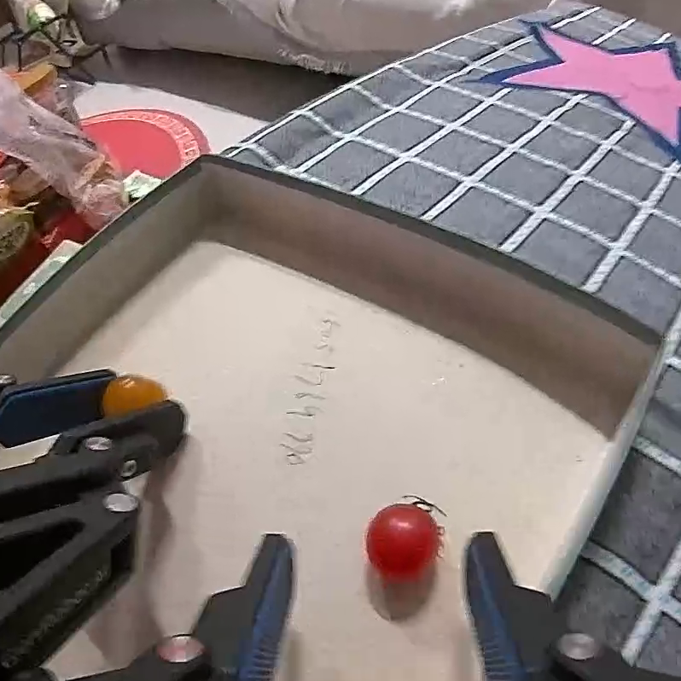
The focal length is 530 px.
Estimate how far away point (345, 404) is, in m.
0.175
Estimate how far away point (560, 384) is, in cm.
16.9
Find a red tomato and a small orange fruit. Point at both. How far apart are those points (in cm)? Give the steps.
Red tomato: at (400, 537), depth ≈ 13.4 cm
Small orange fruit: at (130, 391), depth ≈ 16.0 cm
Gap across the image ≈ 9.6 cm
Depth gap = 16.0 - 13.4 = 2.6 cm
Straight-line distance = √(gap across the image² + depth gap²) = √(9.6² + 2.6²) = 9.9 cm
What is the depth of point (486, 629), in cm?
9.5
